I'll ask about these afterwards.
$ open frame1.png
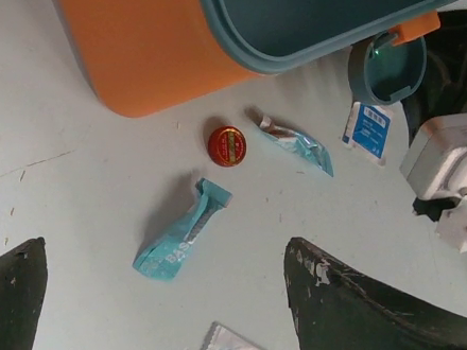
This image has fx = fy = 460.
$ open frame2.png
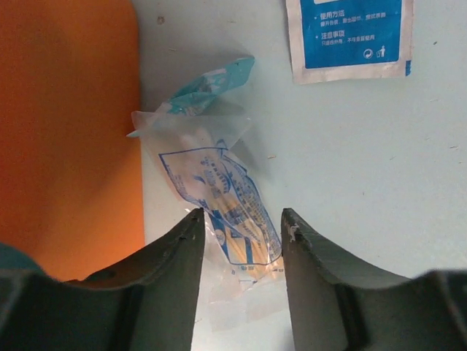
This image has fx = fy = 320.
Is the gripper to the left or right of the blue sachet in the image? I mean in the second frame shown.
left
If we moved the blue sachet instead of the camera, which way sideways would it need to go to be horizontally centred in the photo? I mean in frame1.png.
right
